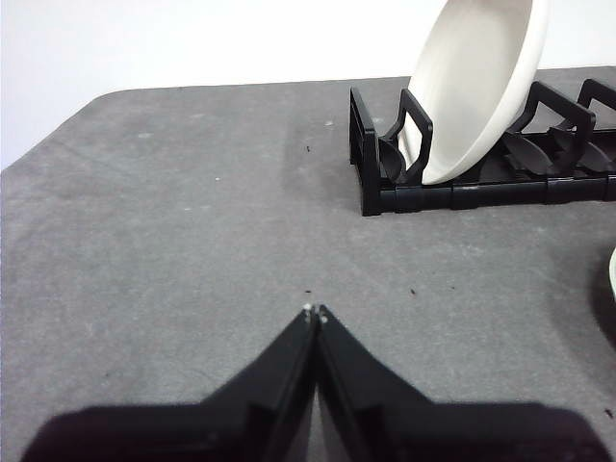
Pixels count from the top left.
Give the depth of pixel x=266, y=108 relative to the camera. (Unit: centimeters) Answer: About 62.8 cm.
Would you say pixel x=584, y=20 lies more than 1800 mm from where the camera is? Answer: Nope
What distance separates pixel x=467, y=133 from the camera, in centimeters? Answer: Close to 36.6 cm.
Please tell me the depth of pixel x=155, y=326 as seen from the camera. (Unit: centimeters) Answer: The camera is 28.6 cm from pixel x=155, y=326.
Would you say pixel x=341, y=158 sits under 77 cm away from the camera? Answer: Yep
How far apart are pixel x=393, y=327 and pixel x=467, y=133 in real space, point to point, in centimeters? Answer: Estimated: 18.5 cm.
